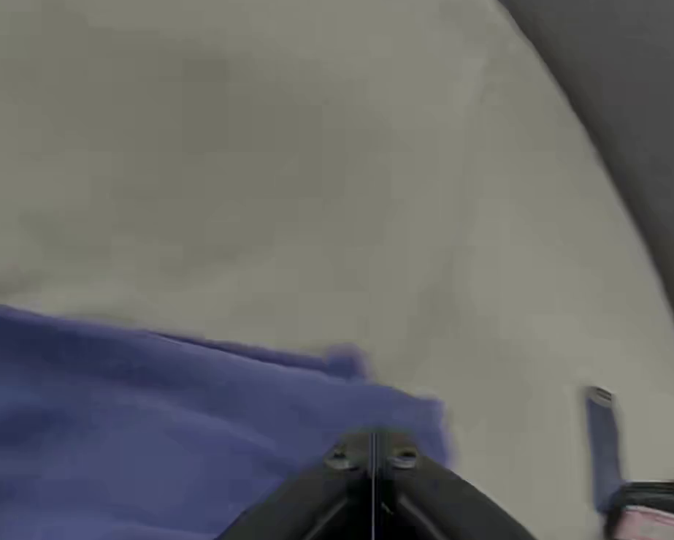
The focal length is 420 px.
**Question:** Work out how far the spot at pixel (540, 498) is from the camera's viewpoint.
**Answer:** It's about 32.6 cm away.

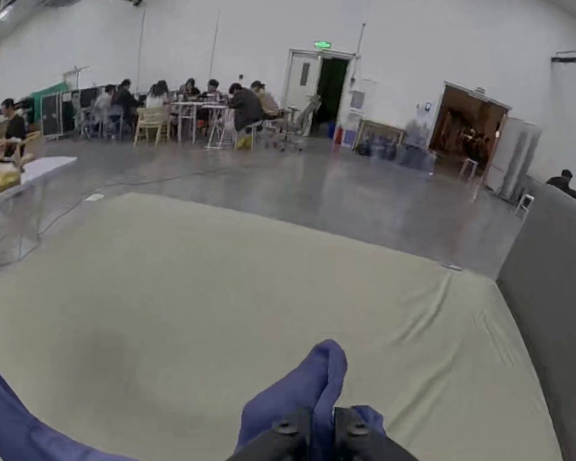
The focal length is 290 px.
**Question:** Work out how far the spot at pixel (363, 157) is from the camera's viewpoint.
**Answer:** It's about 584.3 cm away.

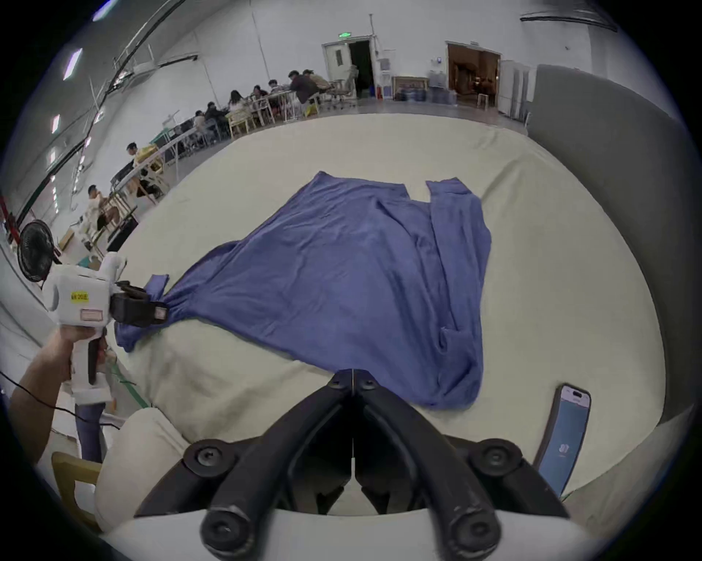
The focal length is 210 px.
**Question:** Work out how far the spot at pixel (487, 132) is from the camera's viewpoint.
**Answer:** It's about 68.8 cm away.

